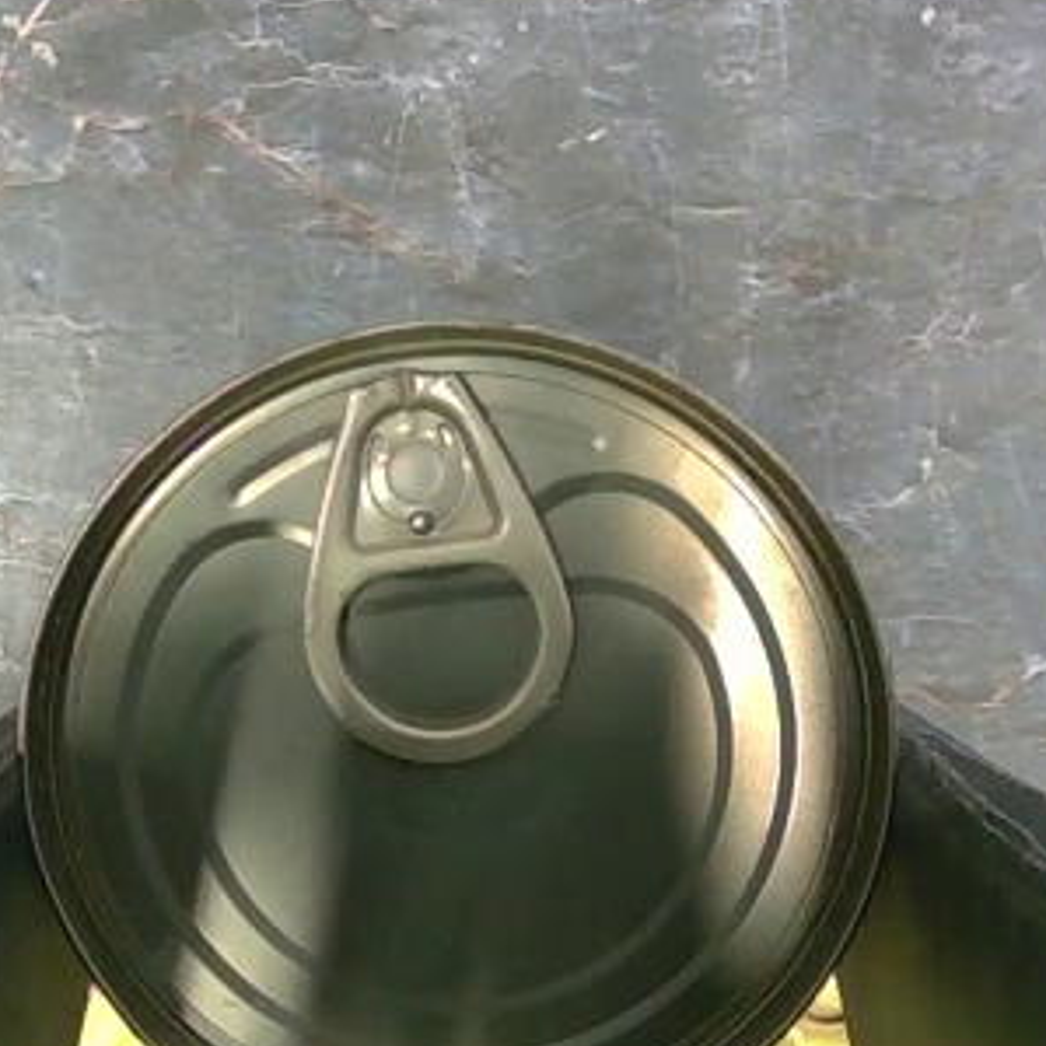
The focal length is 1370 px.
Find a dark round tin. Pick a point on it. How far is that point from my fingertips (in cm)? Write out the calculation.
Where the fingertips would meet: at (461, 722), depth ~ 14.9 cm
Dark round tin: at (460, 704), depth ~ 11.0 cm
Forward = object depth - fingertip depth = 11.0 - 14.9 = -3.9 cm
Right of the fingertips ~ 0.0 cm
Down from the fingertips ~ -0.6 cm
Total distance = sqrt(forward**2 + right**2 + down**2) = sqrt((-3.9)**2 + 0.0**2 + (-0.6)**2) = 3.9 cm
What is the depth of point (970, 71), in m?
0.220
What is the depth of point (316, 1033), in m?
0.109
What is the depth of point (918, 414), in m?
0.226
